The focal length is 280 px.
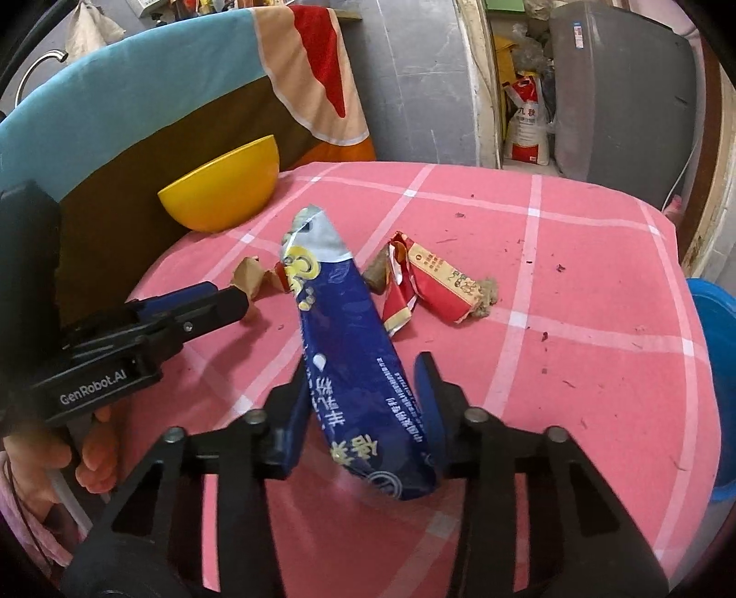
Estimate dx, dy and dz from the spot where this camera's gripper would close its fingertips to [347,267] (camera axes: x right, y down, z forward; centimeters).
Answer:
(-0.8, -4.9, 0.6)

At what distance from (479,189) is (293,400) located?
21.8 cm

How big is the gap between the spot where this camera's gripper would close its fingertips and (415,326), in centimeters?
3.4

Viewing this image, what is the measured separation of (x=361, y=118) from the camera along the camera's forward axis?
446 millimetres

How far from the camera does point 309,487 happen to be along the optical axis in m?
0.093

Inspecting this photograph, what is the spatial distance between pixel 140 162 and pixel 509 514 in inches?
13.92

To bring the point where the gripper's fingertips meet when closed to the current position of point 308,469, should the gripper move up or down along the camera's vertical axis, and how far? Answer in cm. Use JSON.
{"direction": "down", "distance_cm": 3.7}

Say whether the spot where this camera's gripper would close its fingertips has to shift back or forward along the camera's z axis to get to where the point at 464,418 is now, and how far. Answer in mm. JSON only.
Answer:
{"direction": "back", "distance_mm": 54}

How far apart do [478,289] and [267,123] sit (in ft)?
1.213

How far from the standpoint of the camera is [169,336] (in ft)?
0.335

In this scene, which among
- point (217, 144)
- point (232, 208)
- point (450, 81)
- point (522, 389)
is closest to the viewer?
point (522, 389)

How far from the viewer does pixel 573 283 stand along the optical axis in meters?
0.130

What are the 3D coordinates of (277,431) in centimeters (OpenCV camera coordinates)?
(-2.5, 4.0, 7.2)

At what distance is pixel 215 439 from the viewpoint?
0.069 metres

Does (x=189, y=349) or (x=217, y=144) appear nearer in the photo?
(x=189, y=349)

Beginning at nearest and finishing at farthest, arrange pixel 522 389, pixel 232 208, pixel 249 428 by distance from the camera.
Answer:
pixel 249 428, pixel 522 389, pixel 232 208

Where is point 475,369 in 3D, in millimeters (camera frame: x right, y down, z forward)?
(51, 34, 116)

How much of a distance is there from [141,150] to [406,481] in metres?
0.335

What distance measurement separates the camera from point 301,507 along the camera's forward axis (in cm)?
8.7

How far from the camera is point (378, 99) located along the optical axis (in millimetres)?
543

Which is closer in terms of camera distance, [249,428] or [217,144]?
[249,428]

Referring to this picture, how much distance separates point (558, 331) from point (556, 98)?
141.2cm

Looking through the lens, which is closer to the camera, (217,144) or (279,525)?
(279,525)

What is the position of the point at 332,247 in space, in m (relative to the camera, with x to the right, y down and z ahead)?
(-0.015, -0.022, 0.140)

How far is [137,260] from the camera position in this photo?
238 mm

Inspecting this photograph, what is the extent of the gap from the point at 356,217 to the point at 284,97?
10.76 inches

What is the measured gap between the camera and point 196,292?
0.539ft
